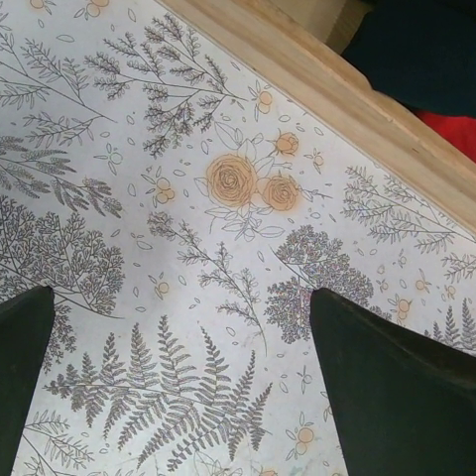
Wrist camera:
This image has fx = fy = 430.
sideways alignment to the wooden tray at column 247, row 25 ... 41mm right.
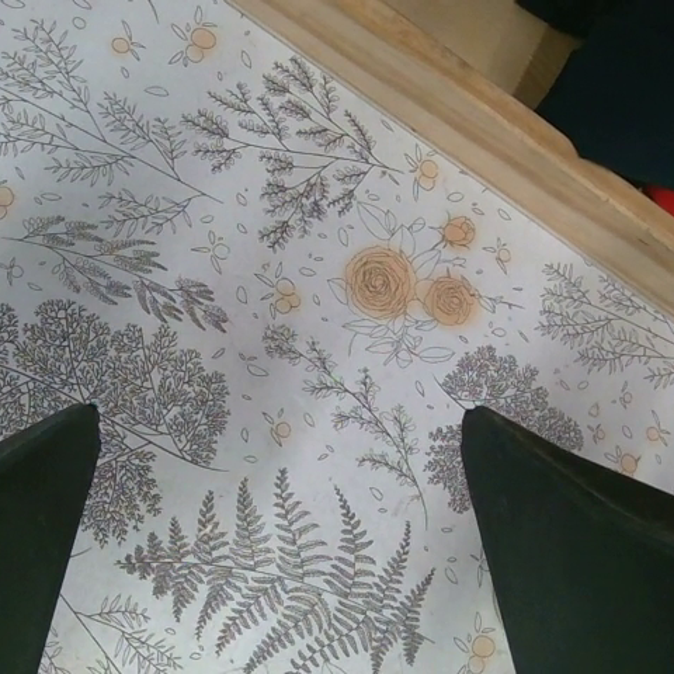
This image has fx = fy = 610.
sideways alignment to the wooden tray at column 355, row 35 ... 34mm right.
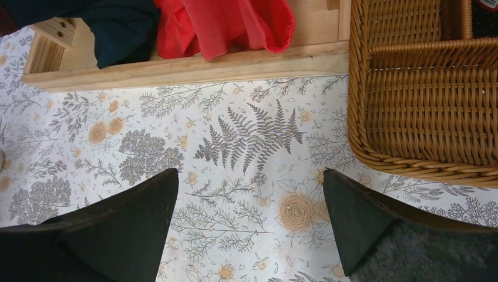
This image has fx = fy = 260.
sideways alignment to the basket at column 422, row 111 ... 191mm right.
